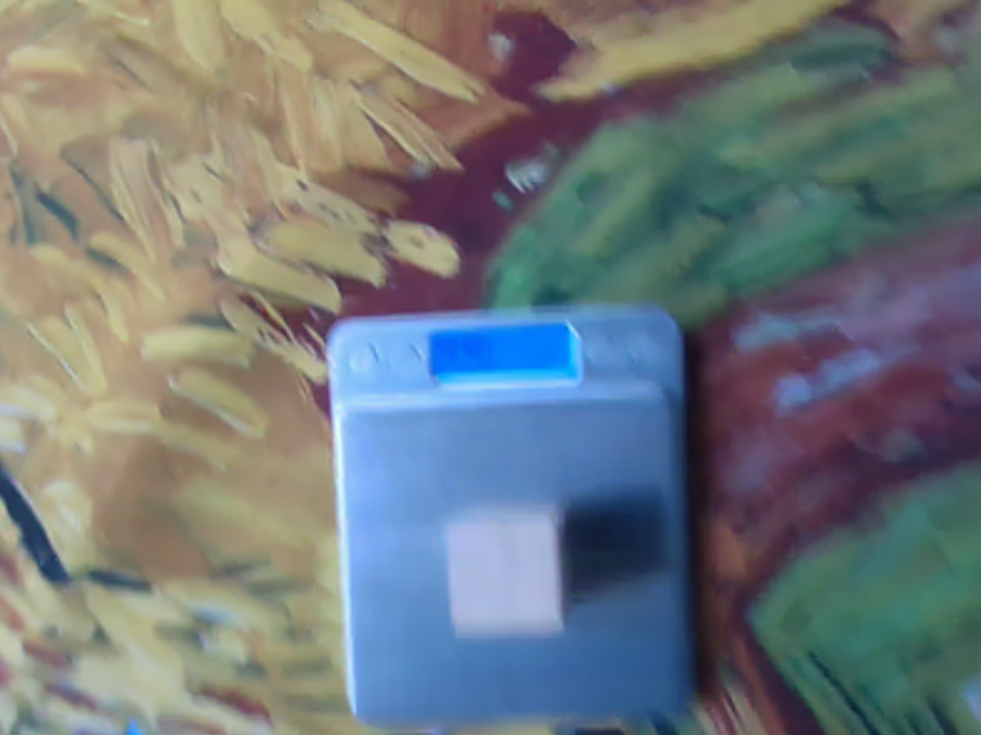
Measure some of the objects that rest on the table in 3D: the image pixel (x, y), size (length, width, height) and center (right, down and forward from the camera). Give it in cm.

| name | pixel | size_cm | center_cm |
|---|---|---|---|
| silver digital scale | [514, 524] | [12.2, 10.3, 1.8] | [0.6, 4.5, 33.5] |

